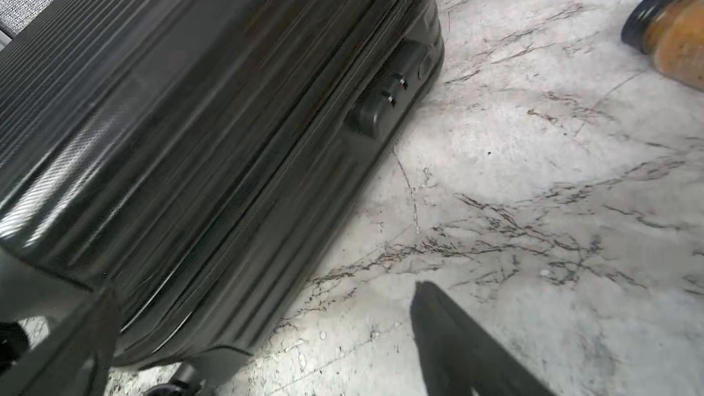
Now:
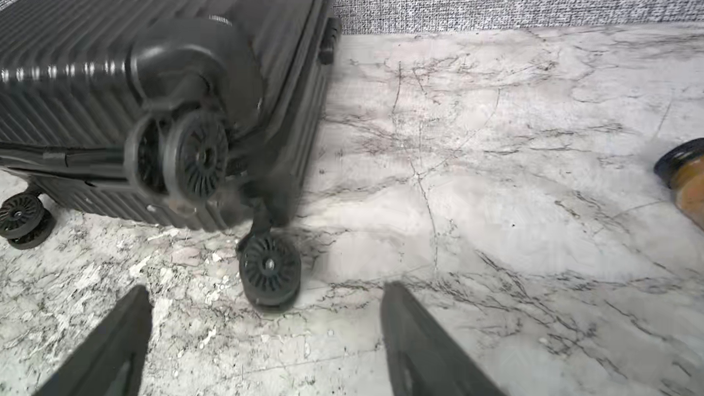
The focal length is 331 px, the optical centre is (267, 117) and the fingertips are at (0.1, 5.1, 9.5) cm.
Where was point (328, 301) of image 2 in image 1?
[315, 300]
